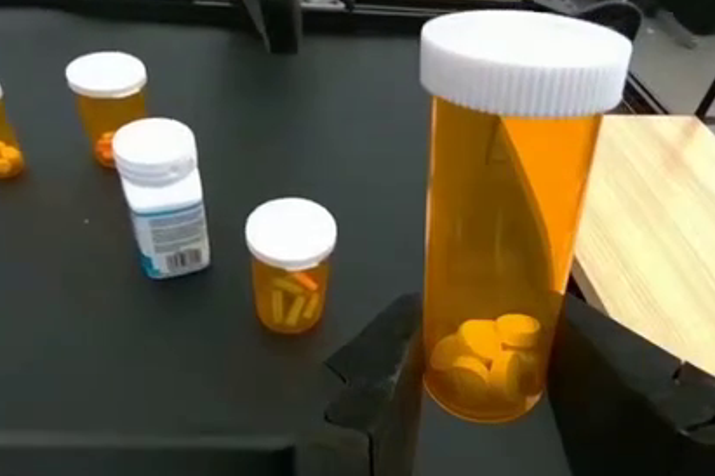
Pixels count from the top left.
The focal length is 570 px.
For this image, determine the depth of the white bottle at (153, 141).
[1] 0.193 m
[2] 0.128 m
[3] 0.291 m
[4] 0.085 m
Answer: 3
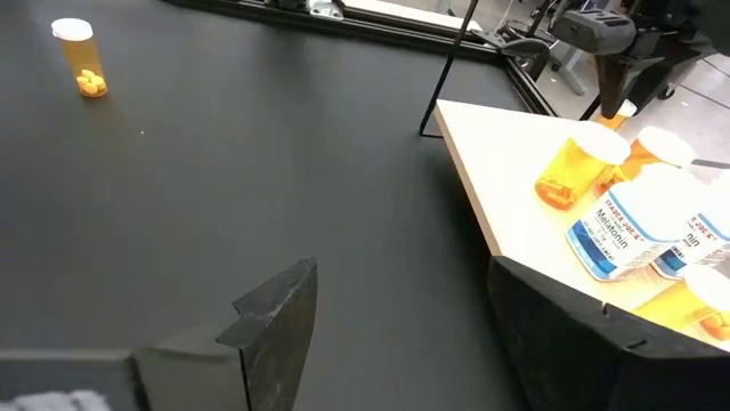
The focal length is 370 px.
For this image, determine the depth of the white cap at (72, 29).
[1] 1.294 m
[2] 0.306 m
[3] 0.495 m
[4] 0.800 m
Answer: 2
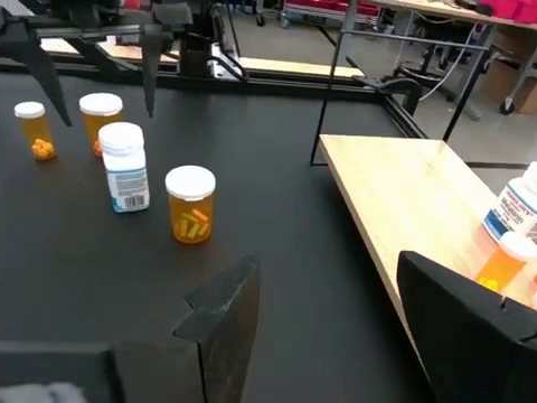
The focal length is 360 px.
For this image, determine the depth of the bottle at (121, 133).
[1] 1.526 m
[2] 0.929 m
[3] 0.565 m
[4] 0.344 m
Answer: 4
